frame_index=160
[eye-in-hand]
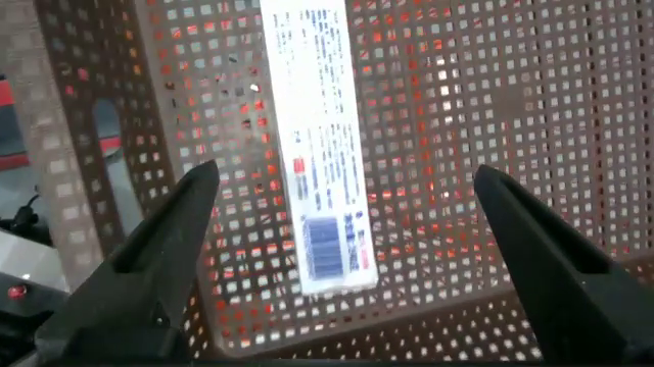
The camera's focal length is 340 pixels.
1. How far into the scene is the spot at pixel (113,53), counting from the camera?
194 millimetres
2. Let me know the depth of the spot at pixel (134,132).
202 millimetres
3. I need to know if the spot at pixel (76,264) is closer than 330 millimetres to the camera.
Yep
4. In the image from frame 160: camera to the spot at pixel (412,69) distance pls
245 millimetres
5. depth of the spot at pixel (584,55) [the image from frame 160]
264 millimetres
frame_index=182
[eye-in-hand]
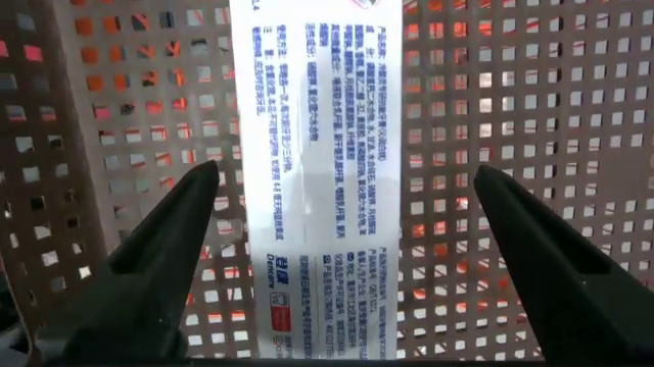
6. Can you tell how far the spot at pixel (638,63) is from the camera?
159 millimetres
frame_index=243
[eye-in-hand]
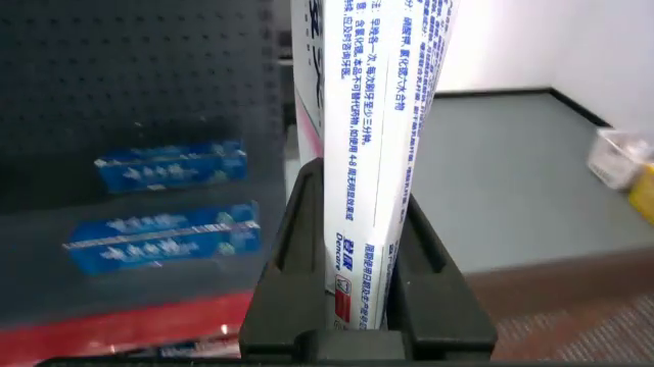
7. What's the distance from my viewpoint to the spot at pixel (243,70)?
431 millimetres
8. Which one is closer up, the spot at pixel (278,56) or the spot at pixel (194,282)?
The spot at pixel (194,282)
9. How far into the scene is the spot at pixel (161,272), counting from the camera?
362 millimetres
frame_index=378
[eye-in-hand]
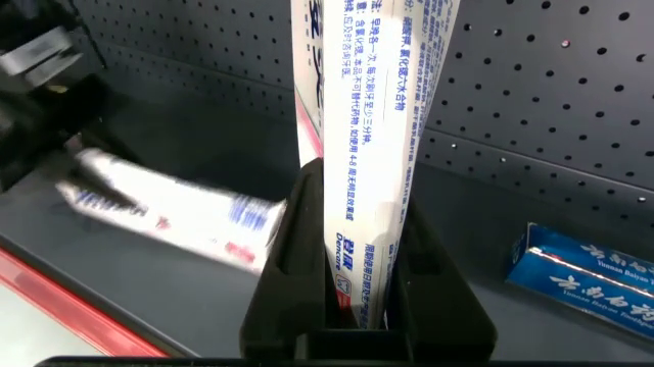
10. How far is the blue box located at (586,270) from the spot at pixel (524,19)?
216 millimetres
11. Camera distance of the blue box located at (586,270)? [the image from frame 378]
271 millimetres
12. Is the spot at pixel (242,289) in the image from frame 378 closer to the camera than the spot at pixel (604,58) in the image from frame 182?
Nope
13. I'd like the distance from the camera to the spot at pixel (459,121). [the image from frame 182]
156 millimetres
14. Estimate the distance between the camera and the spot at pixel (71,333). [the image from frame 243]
314 millimetres
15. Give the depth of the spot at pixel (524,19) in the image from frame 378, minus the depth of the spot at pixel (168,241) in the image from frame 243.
-74 millimetres
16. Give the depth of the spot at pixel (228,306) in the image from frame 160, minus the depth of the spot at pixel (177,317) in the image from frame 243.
-73 millimetres
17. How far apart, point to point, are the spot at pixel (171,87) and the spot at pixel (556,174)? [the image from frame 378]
527 millimetres
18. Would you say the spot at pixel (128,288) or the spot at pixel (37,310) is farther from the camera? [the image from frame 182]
The spot at pixel (37,310)
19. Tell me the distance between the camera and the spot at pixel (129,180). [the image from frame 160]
191 millimetres
